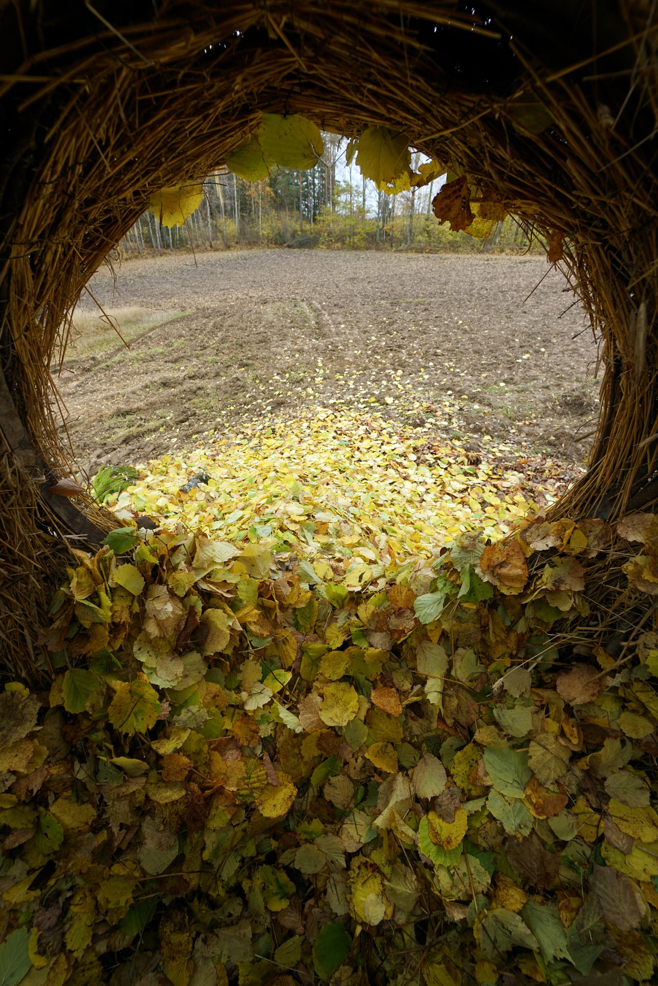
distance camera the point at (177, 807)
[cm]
roughly 74.7 centimetres
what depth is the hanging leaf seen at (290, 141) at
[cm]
roughly 70.1 centimetres
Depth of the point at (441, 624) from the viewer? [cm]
roughly 80.6 centimetres
